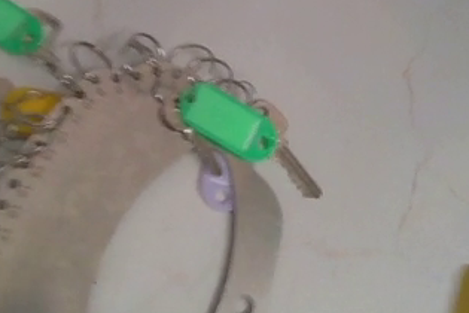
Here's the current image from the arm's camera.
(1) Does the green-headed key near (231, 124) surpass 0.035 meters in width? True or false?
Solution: False
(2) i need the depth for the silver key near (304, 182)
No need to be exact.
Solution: ~0.27 meters
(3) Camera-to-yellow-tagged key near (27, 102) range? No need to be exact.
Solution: ~0.26 meters
